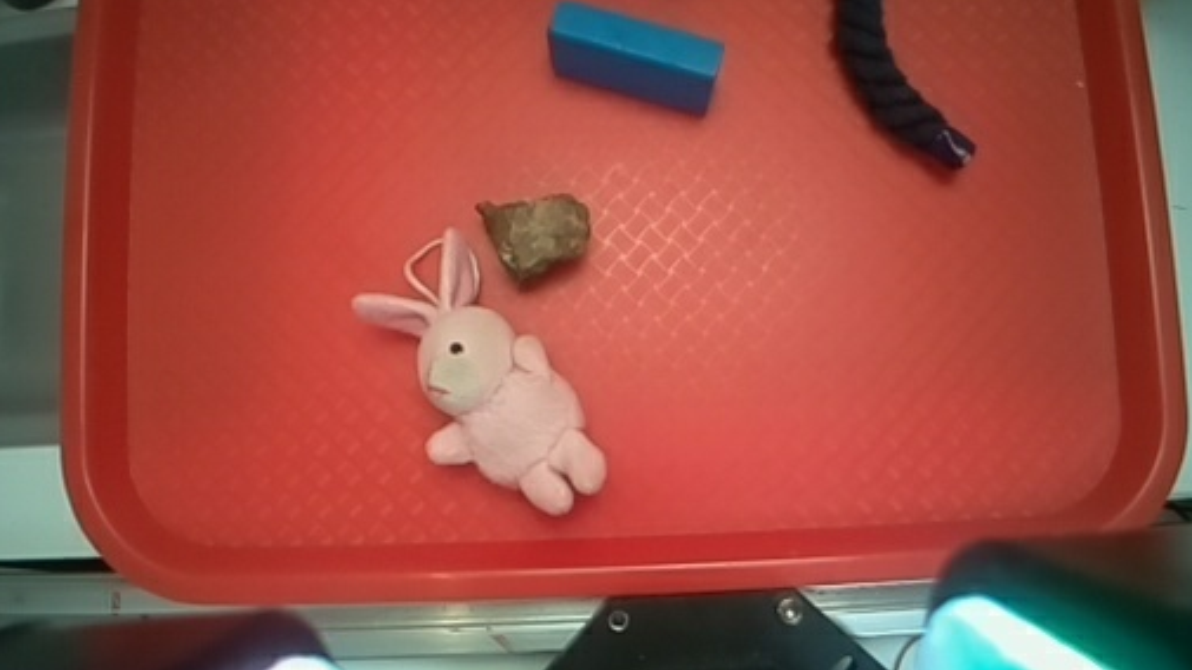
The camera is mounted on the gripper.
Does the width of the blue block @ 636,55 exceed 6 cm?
No

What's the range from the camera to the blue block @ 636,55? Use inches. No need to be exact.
Its depth is about 10 in.

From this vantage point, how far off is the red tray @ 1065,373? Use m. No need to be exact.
0.29 m from the camera.

